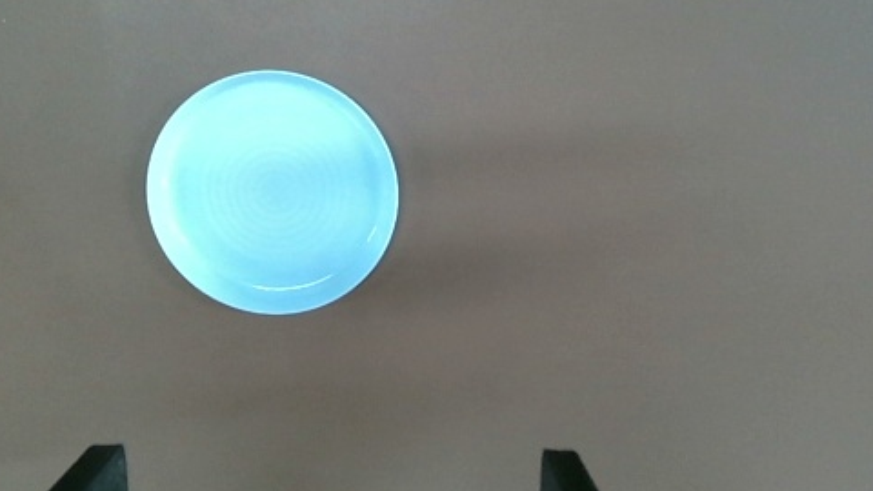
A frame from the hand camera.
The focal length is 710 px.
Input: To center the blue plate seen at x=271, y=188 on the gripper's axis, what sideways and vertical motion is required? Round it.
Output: 7 centimeters left / 3 centimeters up
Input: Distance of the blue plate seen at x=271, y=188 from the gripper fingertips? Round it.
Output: approximately 38 centimeters
